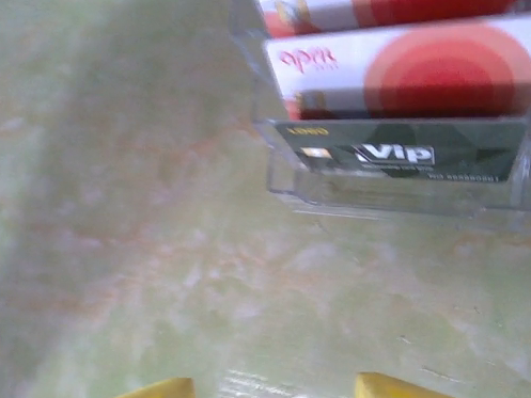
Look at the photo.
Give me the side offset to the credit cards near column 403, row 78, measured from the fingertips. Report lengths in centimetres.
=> 4.4 cm right.
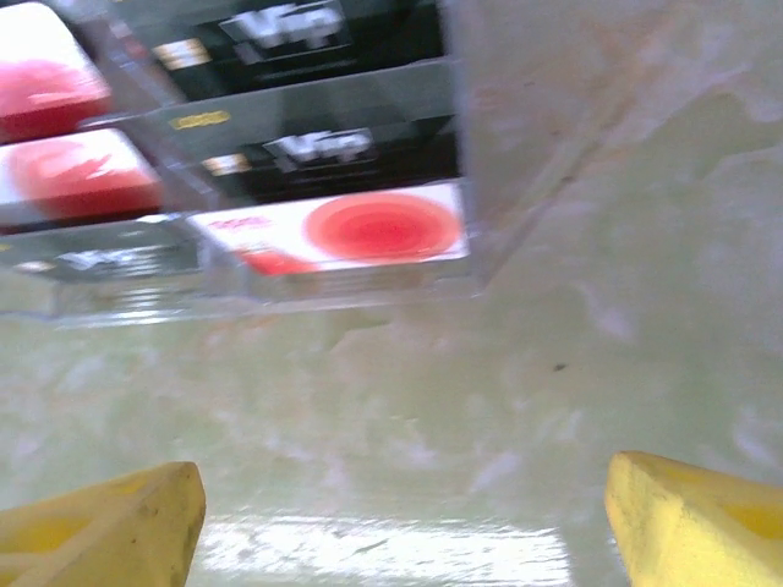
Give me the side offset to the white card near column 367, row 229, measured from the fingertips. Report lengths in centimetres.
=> 1.1 cm left.
